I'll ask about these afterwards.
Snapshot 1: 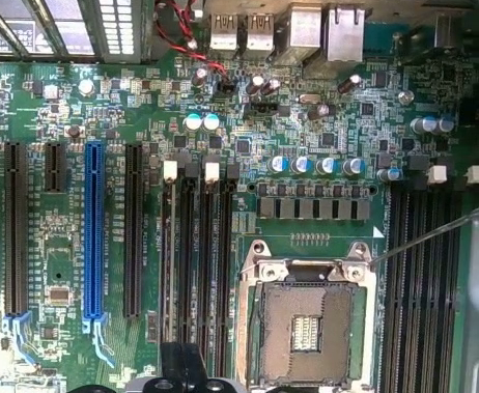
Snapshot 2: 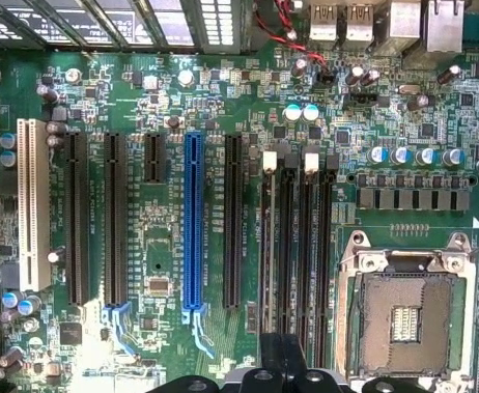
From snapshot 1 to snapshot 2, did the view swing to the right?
No

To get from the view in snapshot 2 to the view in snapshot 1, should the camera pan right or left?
Right

